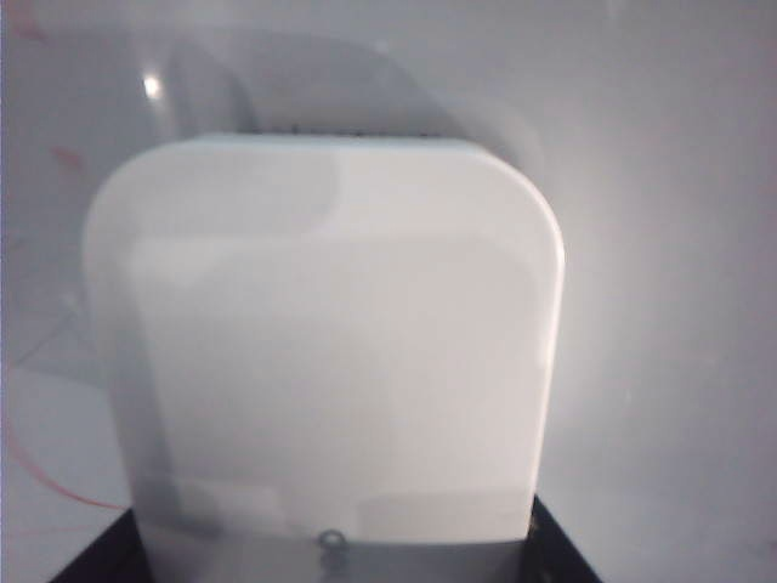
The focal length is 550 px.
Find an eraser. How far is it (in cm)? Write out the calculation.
Position in the image: (328, 339)
Edge pixels: (101, 358), (553, 358)
Size in the image = 553 − 101 = 452 px
Physical size ≈ 6.3 cm
Depth = focal length × physical size / size in the image = 550 × 6.3 / 452 = 7.7 cm
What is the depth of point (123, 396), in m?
0.08
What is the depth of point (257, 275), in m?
0.07
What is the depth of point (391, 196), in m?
0.07
